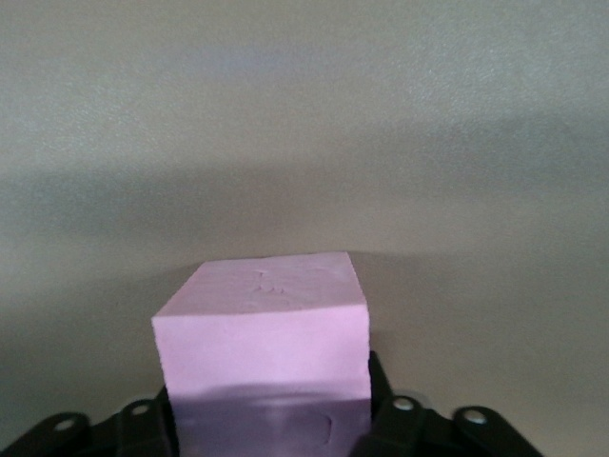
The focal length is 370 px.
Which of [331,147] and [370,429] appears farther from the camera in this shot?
[331,147]

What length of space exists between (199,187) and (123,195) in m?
0.033

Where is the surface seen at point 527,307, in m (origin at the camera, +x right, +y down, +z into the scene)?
(0.100, 0.035, 0.166)

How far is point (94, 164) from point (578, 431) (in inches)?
10.10

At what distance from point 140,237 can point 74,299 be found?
0.148ft

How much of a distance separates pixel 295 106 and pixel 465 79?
0.067 m

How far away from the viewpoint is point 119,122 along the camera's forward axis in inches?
5.85

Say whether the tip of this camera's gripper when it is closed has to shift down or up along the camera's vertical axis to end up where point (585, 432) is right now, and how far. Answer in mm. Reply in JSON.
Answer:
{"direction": "down", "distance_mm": 40}

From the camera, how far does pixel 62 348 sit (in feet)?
0.567

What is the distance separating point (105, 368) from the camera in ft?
0.573

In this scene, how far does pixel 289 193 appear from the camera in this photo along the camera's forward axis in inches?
6.10

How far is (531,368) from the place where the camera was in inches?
6.81

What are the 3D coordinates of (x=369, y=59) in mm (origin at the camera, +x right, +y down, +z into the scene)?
(24, -66, 142)

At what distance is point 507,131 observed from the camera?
5.81 inches

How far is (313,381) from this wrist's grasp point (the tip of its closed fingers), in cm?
5.6

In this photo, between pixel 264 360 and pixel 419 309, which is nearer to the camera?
pixel 264 360

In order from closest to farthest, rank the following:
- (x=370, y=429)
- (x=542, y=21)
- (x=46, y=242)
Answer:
(x=370, y=429) → (x=542, y=21) → (x=46, y=242)

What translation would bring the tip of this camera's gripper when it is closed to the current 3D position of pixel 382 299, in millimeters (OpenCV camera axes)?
(44, -29, 1)

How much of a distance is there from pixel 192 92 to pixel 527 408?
211mm

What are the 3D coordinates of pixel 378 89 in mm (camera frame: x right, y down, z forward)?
(28, -55, 144)

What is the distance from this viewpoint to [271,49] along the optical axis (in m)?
0.142

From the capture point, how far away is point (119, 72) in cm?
14.4

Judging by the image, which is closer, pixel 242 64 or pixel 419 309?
pixel 242 64

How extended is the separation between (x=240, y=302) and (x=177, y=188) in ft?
0.218

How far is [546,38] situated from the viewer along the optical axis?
0.139 m

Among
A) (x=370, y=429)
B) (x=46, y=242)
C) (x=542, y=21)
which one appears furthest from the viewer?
(x=46, y=242)

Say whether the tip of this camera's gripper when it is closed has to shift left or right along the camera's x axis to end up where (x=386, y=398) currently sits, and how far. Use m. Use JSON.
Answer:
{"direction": "right", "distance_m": 0.036}
